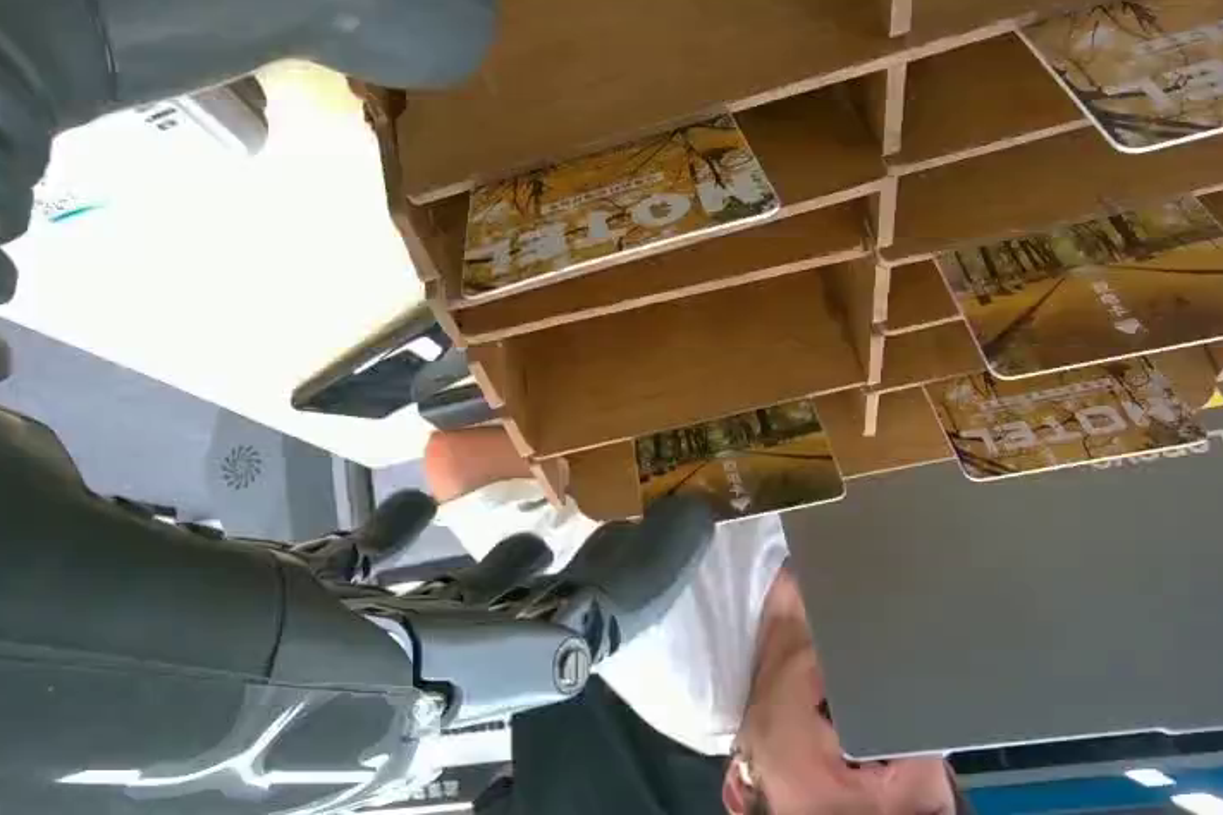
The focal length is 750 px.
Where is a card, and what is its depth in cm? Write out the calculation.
Position in the image: (750, 461)
Opposite edges: (642, 485), (829, 448)
Apparent span = sqrt((829 - 642)**2 + (485 - 448)**2) = 191 px
Real span ~ 5.4 cm
Depth = focal length * real span / apparent span = 750 * 5.4 / 191 = 21.2 cm
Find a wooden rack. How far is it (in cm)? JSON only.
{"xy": [928, 148], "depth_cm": 15.6}
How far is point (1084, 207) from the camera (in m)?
0.169
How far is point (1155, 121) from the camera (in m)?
0.116
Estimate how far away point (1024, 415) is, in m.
0.201
